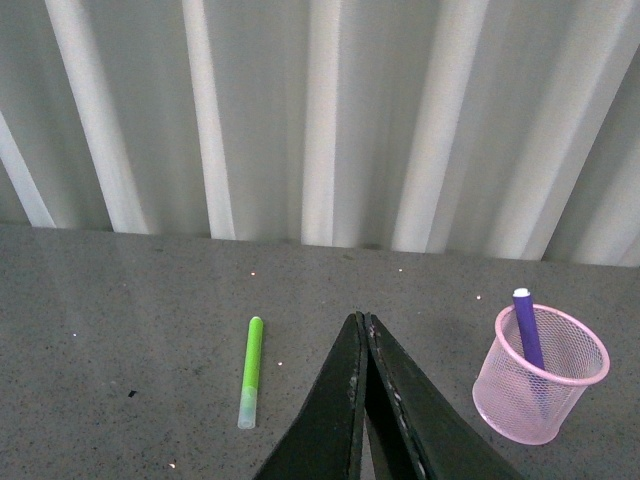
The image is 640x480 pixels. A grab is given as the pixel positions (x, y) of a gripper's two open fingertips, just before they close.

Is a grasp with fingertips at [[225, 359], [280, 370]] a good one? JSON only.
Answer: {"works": true}

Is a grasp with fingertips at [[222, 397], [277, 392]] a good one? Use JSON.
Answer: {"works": true}

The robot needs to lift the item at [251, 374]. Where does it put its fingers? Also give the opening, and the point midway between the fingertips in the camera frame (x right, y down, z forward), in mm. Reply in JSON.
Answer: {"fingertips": [[235, 368], [270, 368]], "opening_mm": 36, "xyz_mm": [-70, 129, 416]}

